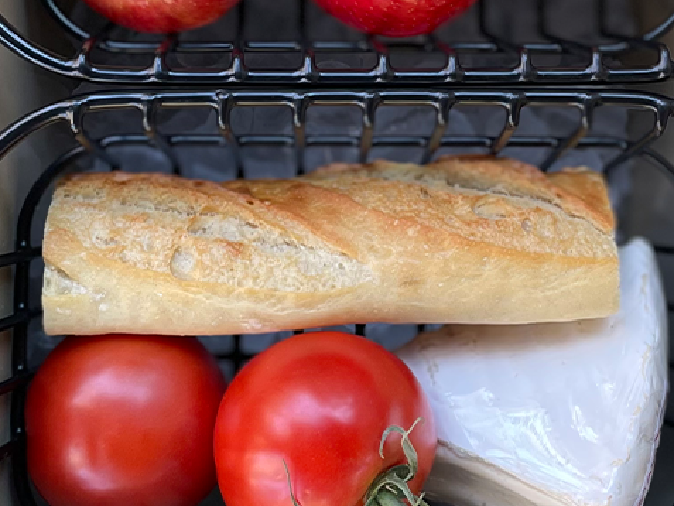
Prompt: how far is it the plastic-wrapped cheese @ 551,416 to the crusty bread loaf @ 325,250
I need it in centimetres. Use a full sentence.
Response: Going straight from the plastic-wrapped cheese @ 551,416 to the crusty bread loaf @ 325,250 covers 9.7 cm.

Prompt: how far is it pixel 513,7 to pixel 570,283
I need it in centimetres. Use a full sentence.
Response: Going straight from pixel 513,7 to pixel 570,283 covers 13.1 cm.

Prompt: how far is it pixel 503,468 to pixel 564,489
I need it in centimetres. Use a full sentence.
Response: Going straight from pixel 503,468 to pixel 564,489 covers 2.2 cm.

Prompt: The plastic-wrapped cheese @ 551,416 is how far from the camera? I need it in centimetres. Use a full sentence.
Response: Seen from the camera, the plastic-wrapped cheese @ 551,416 lies at a depth of 57.9 cm.

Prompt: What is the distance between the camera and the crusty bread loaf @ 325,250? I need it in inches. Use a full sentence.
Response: The camera sees the crusty bread loaf @ 325,250 at a depth of 22.2 in.

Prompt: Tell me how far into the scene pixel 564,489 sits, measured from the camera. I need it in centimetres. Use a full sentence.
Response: In this image, the depth of pixel 564,489 is roughly 56.6 cm.

